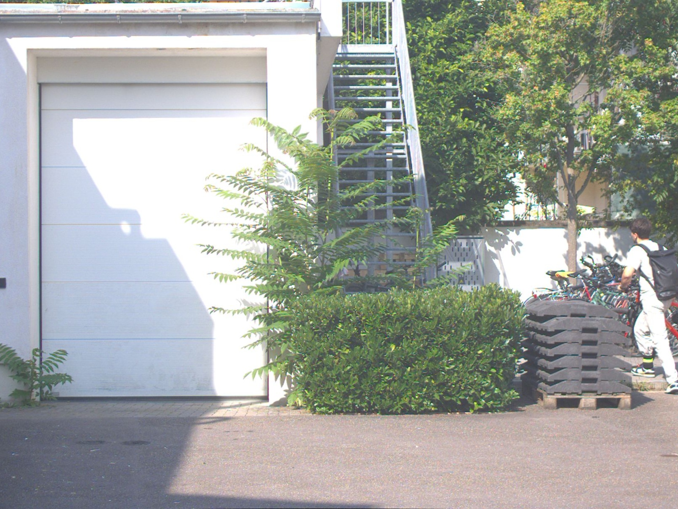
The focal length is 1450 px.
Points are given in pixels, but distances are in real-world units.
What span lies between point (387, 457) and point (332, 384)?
255 cm

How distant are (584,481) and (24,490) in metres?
3.60

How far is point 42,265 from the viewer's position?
14.8 meters

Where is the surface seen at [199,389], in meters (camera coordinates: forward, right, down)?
(15.54, -1.50, 1.44)

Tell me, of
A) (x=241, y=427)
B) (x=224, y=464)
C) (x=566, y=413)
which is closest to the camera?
(x=224, y=464)

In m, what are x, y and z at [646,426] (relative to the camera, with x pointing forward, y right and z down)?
(12.70, 2.68, 1.49)

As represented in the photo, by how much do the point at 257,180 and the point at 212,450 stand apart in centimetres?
519

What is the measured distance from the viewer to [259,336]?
46.1ft

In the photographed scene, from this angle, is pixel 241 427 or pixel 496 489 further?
pixel 241 427

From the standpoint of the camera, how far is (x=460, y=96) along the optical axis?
85.1 ft

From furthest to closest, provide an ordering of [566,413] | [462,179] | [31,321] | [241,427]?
[462,179] > [31,321] > [566,413] > [241,427]

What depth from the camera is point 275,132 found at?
1557cm

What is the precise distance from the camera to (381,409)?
13.0m

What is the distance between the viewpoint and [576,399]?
1337 centimetres

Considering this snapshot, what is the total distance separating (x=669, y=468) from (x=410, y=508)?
2723mm

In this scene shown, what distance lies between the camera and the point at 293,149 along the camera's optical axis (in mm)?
14849

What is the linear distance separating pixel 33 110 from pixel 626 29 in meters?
10.0

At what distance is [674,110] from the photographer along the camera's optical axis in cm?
2232

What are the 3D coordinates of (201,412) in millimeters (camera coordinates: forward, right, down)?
(14026, -1331, 1518)

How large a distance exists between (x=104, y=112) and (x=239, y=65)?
153cm

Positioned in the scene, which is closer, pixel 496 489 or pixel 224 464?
pixel 496 489

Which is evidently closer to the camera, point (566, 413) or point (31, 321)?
point (566, 413)

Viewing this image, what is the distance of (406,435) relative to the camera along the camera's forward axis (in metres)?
11.7
